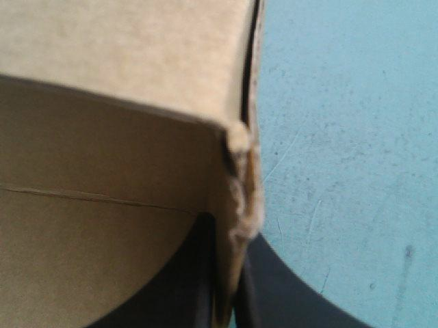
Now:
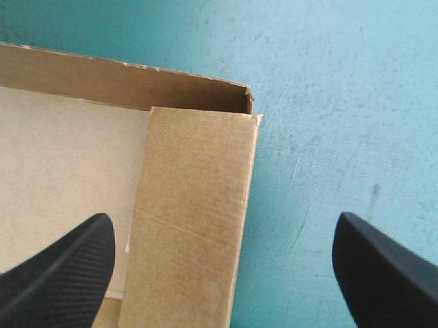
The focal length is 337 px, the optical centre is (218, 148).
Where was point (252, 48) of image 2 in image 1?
[266, 79]
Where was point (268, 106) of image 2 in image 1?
[282, 142]
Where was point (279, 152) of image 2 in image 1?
[294, 198]
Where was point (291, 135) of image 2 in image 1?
[308, 178]
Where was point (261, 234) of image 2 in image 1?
hidden
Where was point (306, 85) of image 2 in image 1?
[326, 124]
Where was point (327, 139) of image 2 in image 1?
[350, 186]
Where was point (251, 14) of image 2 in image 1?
[267, 45]
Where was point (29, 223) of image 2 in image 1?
out of view
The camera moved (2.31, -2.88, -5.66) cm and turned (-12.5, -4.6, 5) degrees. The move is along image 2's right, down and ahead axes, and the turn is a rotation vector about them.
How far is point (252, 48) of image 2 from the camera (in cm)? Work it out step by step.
Match in image 1: (266, 79)
Lens distortion: small
Corrected for the turn = (266, 79) rotated by (12.5, 4.6, -5) degrees = (289, -10)
Disparity in y = -10 − 48 = -58 px
Pixels from centre = -10 − 148 = -158 px
Depth = (focal length × move down − pixels from centre × move ahead) / disparity = (337 × (-2.88) − (-158) × (-5.66)) / (-58) = (-970.56 − 894.28) / (-58) = -1864.84 / (-58) = 32.2 cm
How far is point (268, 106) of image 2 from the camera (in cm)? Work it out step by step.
Match in image 1: (282, 142)
Lens distortion: small
Corrected for the turn = (282, 142) rotated by (12.5, 4.6, -5) degrees = (309, 59)
Disparity in y = 59 − 106 = -47 px
Pixels from centre = 59 − 148 = -89 px
Depth = (focal length × move down − pixels from centre × move ahead) / disparity = (337 × (-2.88) − (-89) × (-5.66)) / (-47) = (-970.56 − 503.74) / (-47) = -1474.3 / (-47) = 31.4 cm
